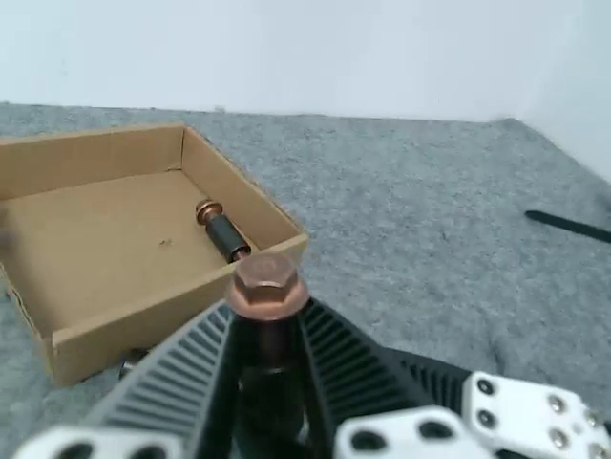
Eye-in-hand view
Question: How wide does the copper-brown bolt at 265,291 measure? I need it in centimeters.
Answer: ~2.0 cm

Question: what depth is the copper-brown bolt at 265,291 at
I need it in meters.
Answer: ~0.110 m

